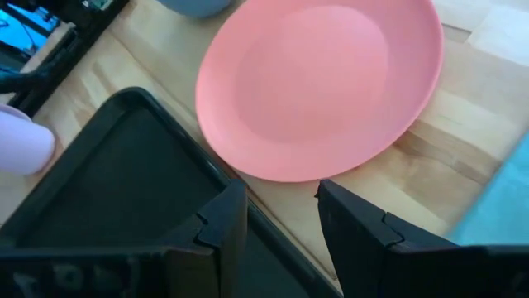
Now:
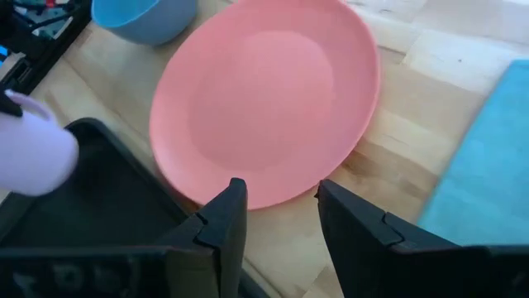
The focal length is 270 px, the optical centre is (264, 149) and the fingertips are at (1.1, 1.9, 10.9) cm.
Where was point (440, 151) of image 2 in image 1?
[505, 135]
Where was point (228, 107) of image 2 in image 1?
[275, 82]
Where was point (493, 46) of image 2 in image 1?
out of view
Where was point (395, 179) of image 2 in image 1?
[451, 161]
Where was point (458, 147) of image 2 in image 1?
[525, 133]
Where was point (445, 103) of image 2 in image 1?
[515, 86]
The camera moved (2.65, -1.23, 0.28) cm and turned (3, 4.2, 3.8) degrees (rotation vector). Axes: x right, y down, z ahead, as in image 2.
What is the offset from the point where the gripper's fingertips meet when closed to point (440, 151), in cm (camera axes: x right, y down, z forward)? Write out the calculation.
Match in image 1: (505, 135)
Lens distortion: small
With the camera's turn undone = (505, 135) rotated by (-3, -4.2, -3.8) degrees = (470, 135)
Disparity in x = 470 - 440 = 30 px
Pixels from centre = 470 - 264 = 206 px
Depth = (focal length × move right - pixels from centre × move ahead) / disparity = (270 × 2.65 - 206 × 0.28) / 30 = (715.5 - 57.68) / 30 = 657.82 / 30 = 21.9 cm
Right of the camera ≈ 14.5 cm
Down from the camera ≈ 0.1 cm
From the fingertips = (right, down, depth) - fingertips = (14.5, 0.1, 21.9) - (1.1, 1.9, 10.9) = (13.4, -1.8, 11.0) cm
Between the fingers? no
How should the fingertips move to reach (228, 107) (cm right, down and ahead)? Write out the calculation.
Match in image 1: (275, 82)
Lens distortion: small
With the camera's turn undone = (275, 82) rotated by (-3, -4.2, -3.8) degrees = (251, 97)
Disparity in x = 251 - 228 = 23 px
Pixels from centre = 251 - 264 = -13 px
Depth = (focal length × move right - pixels from centre × move ahead) / disparity = (270 × 2.65 - (-13) × 0.28) / 23 = (715.5 - (-3.64)) / 23 = 719.14 / 23 = 31.3 cm
Right of the camera = (x - centre x) × depth / focal length = (228 - 264) × 31.3 / 270 = -4.2 cm
Down from the camera = (y - centre y) × depth / focal length = (107 - 149) × 31.3 / 270 = -4.9 cm
From the fingertips = (right, down, depth) - fingertips = (-4.2, -4.9, 31.3) - (1.1, 1.9, 10.9) = (-5.3, -6.8, 20.4) cm
Between the fingers? no
